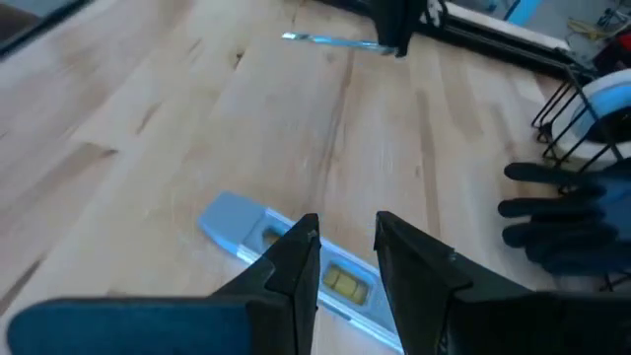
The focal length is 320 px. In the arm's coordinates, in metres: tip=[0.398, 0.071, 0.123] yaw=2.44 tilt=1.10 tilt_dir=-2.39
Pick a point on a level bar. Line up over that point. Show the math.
Level bar: at (339, 281)
Spot straight below the gripper: (285, 335)
Error right in the image ~ 0.035 m
Error up in the image ~ 0.035 m
Image right, in the arm's axes = (cos(yaw), sin(yaw)) = (cos(2.44), sin(2.44)) = (-0.764, 0.645)
Image up, in the arm's axes = (-sin(yaw), cos(yaw)) = (-0.645, -0.764)
Move = error right * image right + error up * image up = 0.035 * (-0.764, 0.645) + 0.035 * (-0.645, -0.764) = (-0.049, -0.004) m
New position = tip + move = (0.398, 0.071) + (-0.049, -0.004) = (0.349, 0.067) m
Distance to move = sqrt((-0.049)**2 + (-0.004)**2) = 0.049 m
Lined up already (within 0.02 m)? 0.049 >= 0.02, so no
